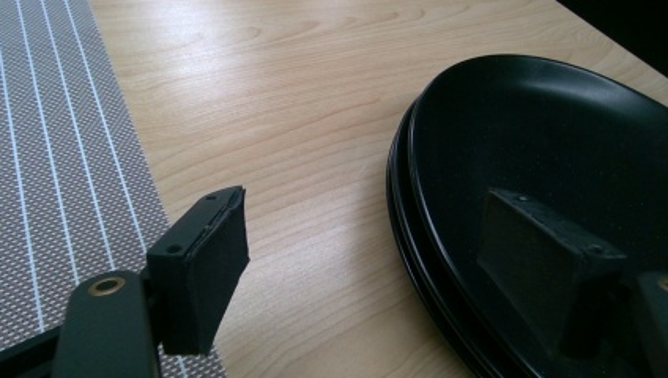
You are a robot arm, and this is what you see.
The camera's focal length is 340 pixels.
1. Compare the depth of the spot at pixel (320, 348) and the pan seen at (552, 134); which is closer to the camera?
the spot at pixel (320, 348)
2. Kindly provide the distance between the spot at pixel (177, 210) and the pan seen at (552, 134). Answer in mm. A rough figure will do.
219 mm
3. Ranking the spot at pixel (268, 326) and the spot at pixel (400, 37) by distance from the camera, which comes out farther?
the spot at pixel (400, 37)
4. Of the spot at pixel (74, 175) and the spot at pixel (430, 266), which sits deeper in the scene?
the spot at pixel (74, 175)
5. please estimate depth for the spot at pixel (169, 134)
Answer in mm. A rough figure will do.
183 mm
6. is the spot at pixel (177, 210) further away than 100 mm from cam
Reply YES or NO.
YES
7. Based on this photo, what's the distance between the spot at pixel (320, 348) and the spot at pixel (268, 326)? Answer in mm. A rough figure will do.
23 mm
